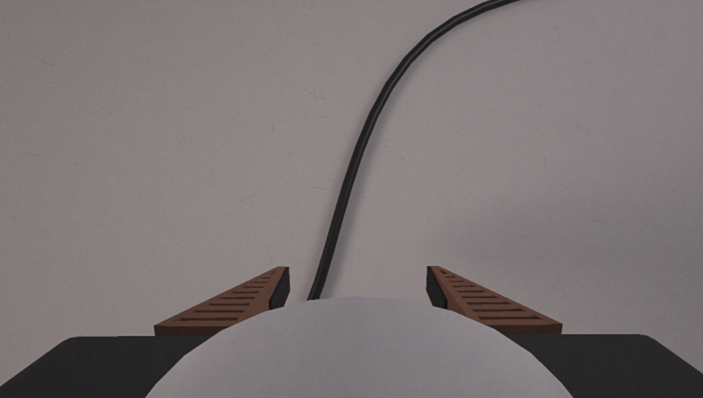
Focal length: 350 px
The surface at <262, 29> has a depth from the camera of 8.7 in.
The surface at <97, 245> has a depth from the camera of 7.5 in.
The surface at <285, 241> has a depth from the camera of 7.6 in.
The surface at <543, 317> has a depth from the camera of 3.5 in.
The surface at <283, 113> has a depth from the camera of 8.3 in.
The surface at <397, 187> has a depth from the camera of 8.0 in.
